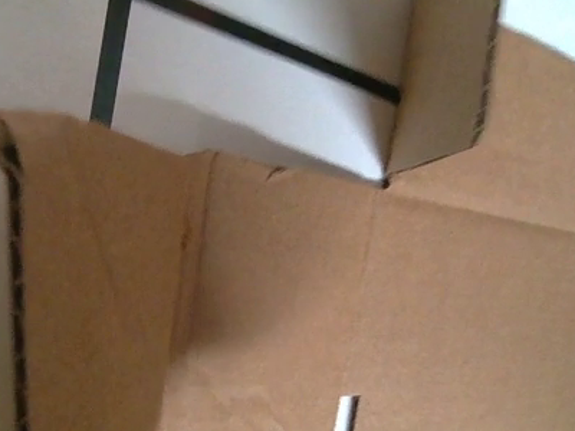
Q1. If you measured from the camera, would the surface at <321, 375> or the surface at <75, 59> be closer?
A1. the surface at <75, 59>

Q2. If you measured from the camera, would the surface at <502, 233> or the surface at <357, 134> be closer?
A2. the surface at <357, 134>

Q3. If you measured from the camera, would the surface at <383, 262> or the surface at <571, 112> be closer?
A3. the surface at <383, 262>

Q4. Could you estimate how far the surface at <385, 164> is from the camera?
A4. 14.3 centimeters

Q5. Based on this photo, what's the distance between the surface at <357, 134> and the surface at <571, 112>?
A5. 9.7 centimeters

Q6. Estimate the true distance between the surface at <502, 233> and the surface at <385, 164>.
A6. 5.6 centimeters

